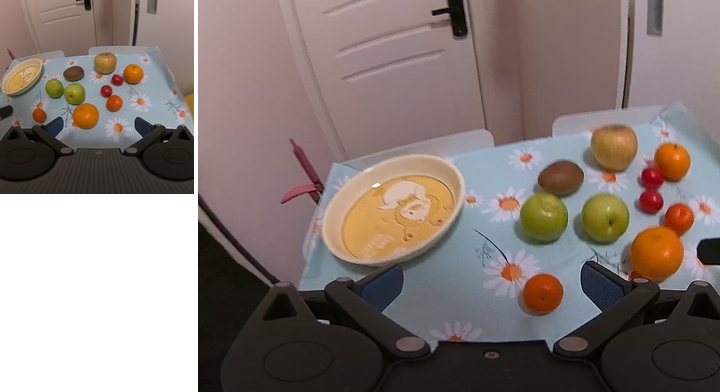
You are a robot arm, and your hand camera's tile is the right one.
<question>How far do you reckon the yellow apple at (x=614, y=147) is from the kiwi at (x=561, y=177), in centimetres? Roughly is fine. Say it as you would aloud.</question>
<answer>Nine centimetres.</answer>
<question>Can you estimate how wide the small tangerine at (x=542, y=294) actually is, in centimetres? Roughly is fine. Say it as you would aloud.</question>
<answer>Four centimetres.</answer>
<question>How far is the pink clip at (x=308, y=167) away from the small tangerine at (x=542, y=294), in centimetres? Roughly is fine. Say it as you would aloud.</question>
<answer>Fifty-three centimetres.</answer>
